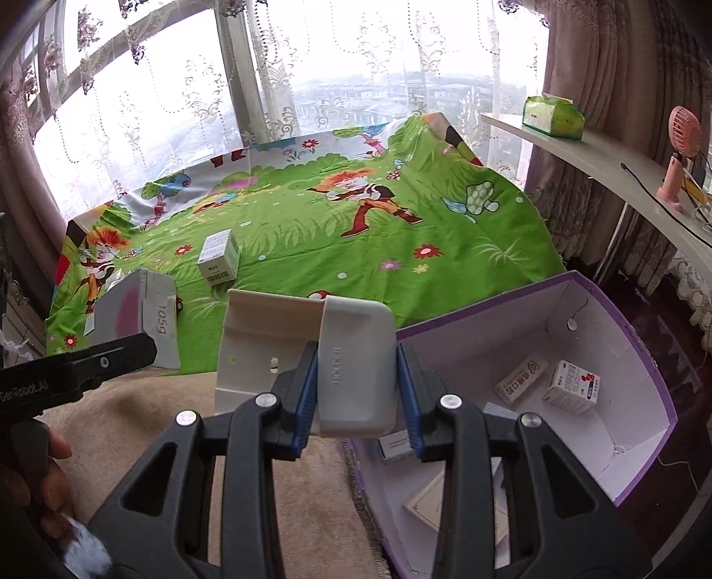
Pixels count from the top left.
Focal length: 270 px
Range to the white plastic holder at (358, 364) (inches)? Leave out the unit. Answer: 4.2
Estimate how far from the lens the purple storage box at (549, 334) is. Answer in inches. Leave out the unit. Answer: 12.6
Give the depth of point (308, 106) relative to the camera. Answer in inches. Leave out the unit. Answer: 24.6
quick check: point (260, 137) or point (305, 473) closer to cam? Answer: point (305, 473)
Point (417, 205) and point (337, 498): which of them is farther from the lens? Answer: point (417, 205)
I need to know: is point (346, 173) nearer the camera than point (345, 307) is? Answer: no
